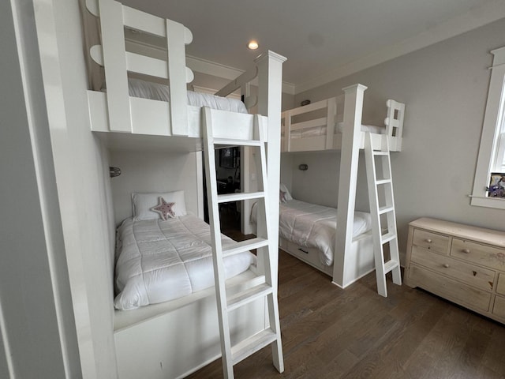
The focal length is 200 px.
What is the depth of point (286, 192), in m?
3.816
